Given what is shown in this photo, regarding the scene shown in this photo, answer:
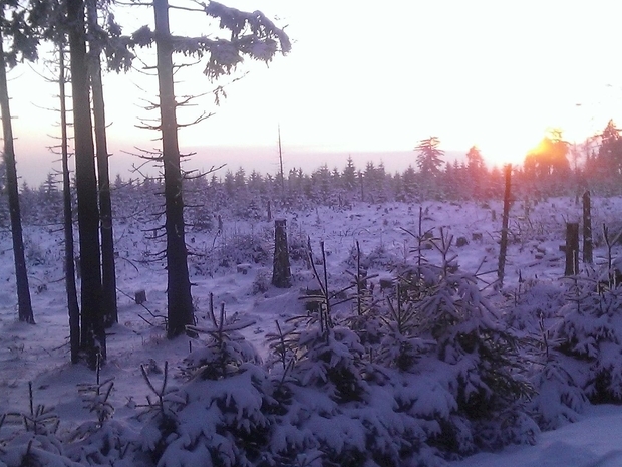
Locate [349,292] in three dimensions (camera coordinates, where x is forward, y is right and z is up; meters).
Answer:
(7.74, 0.50, -0.76)

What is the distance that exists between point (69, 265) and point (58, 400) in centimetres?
379

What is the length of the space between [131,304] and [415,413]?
13798mm

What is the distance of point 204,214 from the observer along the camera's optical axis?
37171mm

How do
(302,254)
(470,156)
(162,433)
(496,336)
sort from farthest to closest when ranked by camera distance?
1. (470,156)
2. (302,254)
3. (496,336)
4. (162,433)

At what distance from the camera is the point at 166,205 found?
1212 cm

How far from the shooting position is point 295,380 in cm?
608

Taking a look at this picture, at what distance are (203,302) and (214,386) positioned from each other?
1164 cm

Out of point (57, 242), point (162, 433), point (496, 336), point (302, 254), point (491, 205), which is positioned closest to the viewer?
point (162, 433)

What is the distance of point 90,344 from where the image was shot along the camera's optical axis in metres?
10.9

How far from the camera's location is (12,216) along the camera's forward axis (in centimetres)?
1556

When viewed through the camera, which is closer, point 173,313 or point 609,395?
point 609,395

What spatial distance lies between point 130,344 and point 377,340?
7500 millimetres

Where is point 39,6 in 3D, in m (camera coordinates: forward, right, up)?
(11.86, -5.11, 4.28)

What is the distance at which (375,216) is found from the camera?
37177 mm

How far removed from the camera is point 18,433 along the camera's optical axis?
5.17m

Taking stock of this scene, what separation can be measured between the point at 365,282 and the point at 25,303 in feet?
39.4

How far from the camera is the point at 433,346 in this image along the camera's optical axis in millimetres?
6861

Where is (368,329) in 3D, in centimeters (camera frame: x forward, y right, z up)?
(695, 67, -111)

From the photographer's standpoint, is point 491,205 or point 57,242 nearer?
point 57,242

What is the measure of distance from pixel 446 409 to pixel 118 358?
7.28 meters

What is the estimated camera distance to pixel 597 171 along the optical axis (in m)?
75.0

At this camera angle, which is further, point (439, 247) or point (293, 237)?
point (293, 237)
